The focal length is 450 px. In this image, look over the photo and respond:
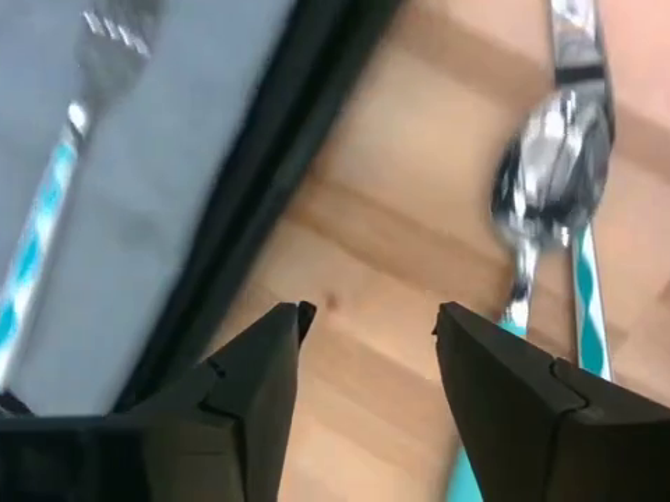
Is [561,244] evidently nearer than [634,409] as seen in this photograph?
No

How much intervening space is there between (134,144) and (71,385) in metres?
0.12

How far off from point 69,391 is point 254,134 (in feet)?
0.51

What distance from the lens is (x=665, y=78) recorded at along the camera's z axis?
0.17 m

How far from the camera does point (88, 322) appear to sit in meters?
0.21

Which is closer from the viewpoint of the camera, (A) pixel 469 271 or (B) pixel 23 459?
(B) pixel 23 459

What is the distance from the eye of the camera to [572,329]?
0.18 metres

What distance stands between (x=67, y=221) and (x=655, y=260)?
0.25 meters

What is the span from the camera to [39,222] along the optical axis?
0.20 m

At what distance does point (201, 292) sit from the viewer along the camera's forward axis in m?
0.20

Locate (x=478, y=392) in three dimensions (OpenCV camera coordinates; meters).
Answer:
(0.027, 0.027, 0.085)

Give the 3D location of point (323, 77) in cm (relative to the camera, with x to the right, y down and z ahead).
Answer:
(-0.5, -7.0, 18.1)

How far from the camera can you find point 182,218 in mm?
197

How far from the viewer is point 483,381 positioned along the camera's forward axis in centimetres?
8.2

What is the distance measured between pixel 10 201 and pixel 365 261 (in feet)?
0.53

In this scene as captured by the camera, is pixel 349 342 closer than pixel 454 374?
No

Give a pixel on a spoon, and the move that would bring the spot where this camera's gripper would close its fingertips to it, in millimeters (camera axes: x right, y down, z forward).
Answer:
(553, 154), offset (73, -56, 63)

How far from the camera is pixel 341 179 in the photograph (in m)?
0.19
